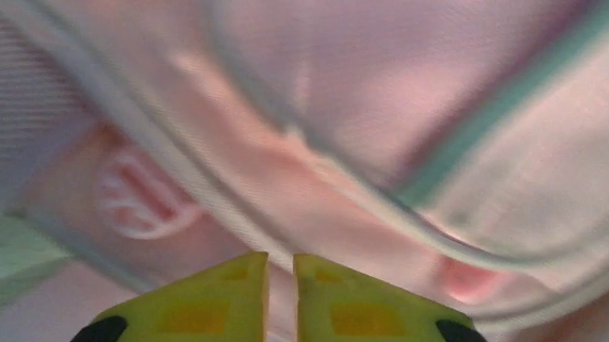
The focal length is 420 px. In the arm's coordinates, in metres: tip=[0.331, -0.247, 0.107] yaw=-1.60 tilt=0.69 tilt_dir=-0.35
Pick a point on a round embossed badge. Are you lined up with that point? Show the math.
Round embossed badge: at (142, 194)
Where the gripper would land if lowered vertically: (247, 251)
Error right in the picture ≈ -0.035 m
Error up in the picture ≈ 0.018 m
Picture right, in the arm's axes = (cos(yaw), sin(yaw)) = (cos(-1.60), sin(-1.60)) = (-0.029, -1.000)
Picture up, in the arm's axes = (-sin(yaw), cos(yaw)) = (1.000, -0.029)
Move = error right × picture right + error up × picture up = -0.035 × (-0.029, -1.000) + 0.018 × (1.000, -0.029) = (0.019, 0.034) m
Target = tip + move = (0.331, -0.247) + (0.019, 0.034) = (0.350, -0.213) m
Distance to move = √(0.019² + 0.034²) = 0.039 m
Lined up (within 0.02 m)? 0.039 ≥ 0.02, so no
